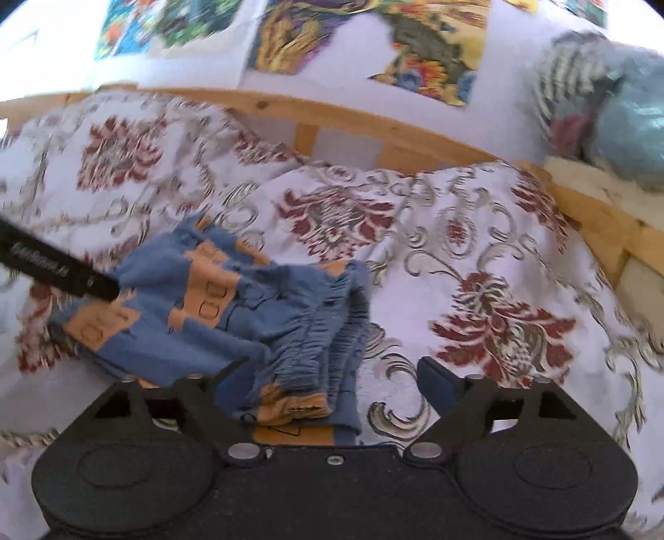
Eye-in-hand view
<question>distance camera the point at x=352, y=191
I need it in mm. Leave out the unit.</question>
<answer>481</answer>
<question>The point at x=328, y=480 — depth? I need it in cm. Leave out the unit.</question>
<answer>4.9</answer>
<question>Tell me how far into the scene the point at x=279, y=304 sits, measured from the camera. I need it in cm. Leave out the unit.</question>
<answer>20.0</answer>
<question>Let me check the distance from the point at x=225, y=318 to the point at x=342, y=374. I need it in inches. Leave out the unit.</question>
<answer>3.4</answer>
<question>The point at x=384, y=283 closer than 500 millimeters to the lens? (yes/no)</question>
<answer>yes</answer>
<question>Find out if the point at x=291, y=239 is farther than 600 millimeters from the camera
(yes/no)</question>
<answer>no</answer>
